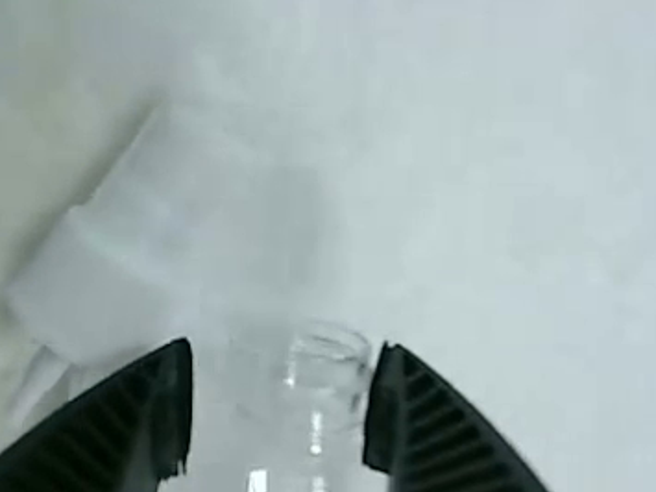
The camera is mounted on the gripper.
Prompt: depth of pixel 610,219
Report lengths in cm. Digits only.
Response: 15.3

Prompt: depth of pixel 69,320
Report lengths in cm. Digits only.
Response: 14.4

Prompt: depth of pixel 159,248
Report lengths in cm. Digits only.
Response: 14.4

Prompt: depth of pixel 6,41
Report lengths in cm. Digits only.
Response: 13.5

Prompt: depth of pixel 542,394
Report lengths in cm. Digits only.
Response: 15.7

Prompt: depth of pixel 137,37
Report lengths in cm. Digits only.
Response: 13.8

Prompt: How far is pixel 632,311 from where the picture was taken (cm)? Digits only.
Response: 15.8

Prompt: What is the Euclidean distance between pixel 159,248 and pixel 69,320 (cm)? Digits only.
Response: 2.1

